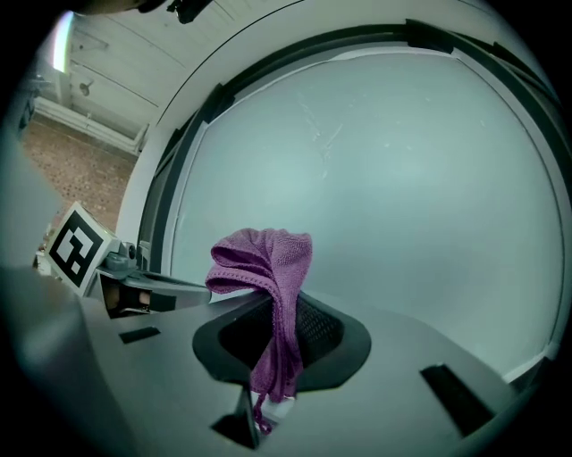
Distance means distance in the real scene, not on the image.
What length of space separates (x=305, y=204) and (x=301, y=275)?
0.214m

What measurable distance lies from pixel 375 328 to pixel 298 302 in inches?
8.39

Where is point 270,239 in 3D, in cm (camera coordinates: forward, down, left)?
(10.4, 1.1, 1.3)

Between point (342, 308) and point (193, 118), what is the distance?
4.262 ft

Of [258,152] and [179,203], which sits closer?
[258,152]

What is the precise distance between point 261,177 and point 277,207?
0.120 m

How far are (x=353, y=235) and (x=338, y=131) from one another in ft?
0.855

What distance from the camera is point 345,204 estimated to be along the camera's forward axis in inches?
9.87

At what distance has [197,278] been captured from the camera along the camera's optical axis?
1.437 ft

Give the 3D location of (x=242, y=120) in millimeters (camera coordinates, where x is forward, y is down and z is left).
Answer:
(530, -500, 208)

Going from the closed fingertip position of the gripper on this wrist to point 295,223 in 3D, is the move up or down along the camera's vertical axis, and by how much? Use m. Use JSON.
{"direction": "up", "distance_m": 0.058}

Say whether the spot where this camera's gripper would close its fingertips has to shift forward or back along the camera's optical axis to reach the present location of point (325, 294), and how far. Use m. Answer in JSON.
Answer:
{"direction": "forward", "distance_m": 0.127}

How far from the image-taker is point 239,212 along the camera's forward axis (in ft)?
1.271

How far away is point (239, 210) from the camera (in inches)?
15.35

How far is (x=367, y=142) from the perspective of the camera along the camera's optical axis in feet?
0.813

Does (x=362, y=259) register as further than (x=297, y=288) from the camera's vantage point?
Yes

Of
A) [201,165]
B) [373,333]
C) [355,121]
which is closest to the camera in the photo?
[373,333]

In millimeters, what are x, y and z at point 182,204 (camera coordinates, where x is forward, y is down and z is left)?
(642, -118, 578)

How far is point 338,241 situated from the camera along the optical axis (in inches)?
9.60

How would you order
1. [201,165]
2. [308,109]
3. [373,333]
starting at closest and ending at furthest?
[373,333] < [308,109] < [201,165]

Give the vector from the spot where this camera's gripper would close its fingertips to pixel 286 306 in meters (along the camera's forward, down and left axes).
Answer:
(-0.020, 0.004, -0.007)

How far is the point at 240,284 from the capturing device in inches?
3.80

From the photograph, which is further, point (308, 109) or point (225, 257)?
point (308, 109)

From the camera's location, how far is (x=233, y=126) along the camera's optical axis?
1.836ft

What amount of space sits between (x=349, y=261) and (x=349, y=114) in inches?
14.55

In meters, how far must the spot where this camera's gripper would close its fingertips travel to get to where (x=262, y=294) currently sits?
0.017

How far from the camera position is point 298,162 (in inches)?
12.80
